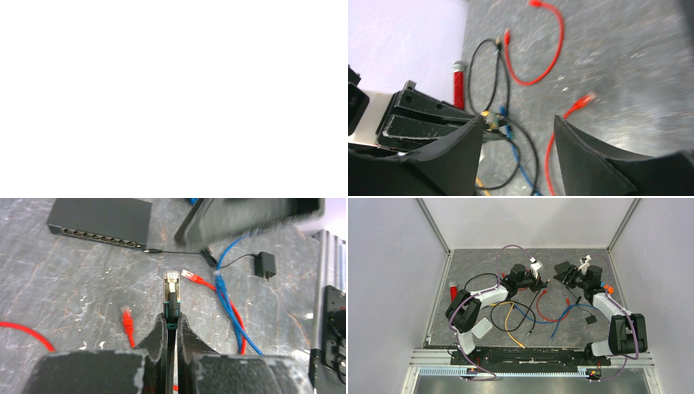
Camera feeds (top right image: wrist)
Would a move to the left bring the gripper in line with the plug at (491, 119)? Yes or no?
Yes.
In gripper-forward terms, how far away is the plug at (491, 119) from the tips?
About 0.016 m.
